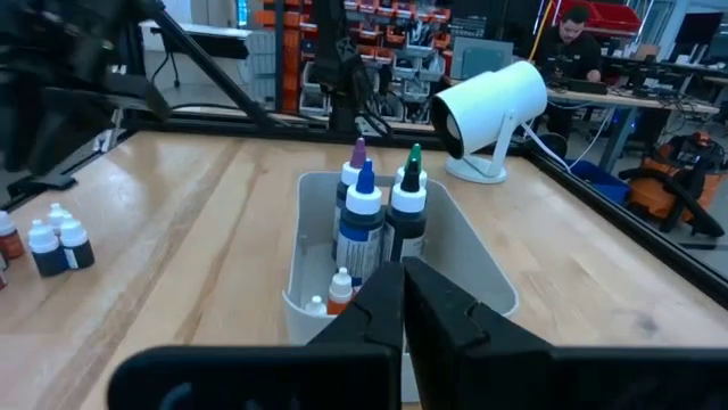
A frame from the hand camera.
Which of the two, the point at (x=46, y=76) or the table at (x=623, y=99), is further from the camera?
the table at (x=623, y=99)
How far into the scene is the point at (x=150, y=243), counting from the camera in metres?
~0.363 m
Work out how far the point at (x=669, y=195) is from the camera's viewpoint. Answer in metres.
~2.373 m
